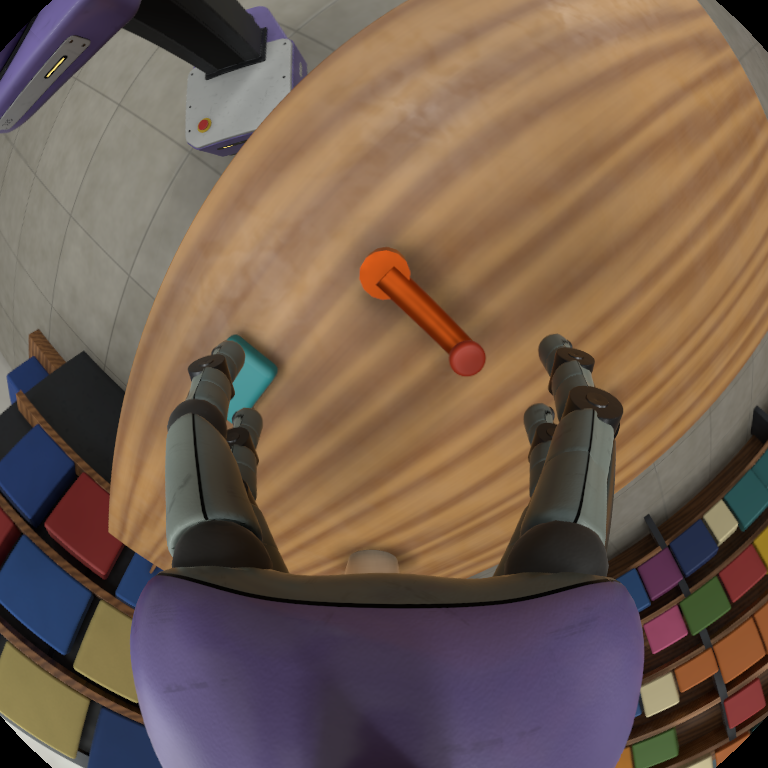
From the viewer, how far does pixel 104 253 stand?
0.896 m

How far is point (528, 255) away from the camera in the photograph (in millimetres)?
227

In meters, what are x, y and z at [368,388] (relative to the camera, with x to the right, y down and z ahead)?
(-0.015, 0.004, 0.297)

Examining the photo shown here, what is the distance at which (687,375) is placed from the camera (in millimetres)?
275

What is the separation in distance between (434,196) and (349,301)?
0.114 m

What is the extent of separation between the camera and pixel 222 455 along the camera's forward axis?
0.204ft

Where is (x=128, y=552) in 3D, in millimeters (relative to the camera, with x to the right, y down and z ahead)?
(-1068, 704, 820)

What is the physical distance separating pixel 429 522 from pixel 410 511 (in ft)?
0.133

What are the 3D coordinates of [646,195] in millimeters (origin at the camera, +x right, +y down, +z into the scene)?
(259, -186, 180)

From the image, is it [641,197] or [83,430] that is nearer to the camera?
[641,197]

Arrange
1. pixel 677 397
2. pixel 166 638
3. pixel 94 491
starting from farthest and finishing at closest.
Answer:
1. pixel 94 491
2. pixel 677 397
3. pixel 166 638

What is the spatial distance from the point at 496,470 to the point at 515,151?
34.3cm

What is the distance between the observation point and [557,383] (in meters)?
0.092

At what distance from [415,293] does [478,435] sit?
186 millimetres

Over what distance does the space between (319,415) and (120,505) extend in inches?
23.30

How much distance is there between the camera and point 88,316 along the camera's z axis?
1044mm

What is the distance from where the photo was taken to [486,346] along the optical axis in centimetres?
27.1

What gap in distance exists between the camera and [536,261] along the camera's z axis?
22.9cm

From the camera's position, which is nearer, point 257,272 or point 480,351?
point 480,351

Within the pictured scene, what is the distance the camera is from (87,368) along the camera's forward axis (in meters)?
1.116

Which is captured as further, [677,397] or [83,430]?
[83,430]

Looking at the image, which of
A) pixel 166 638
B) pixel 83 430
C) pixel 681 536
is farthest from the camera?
pixel 681 536

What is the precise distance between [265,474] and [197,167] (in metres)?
1.126
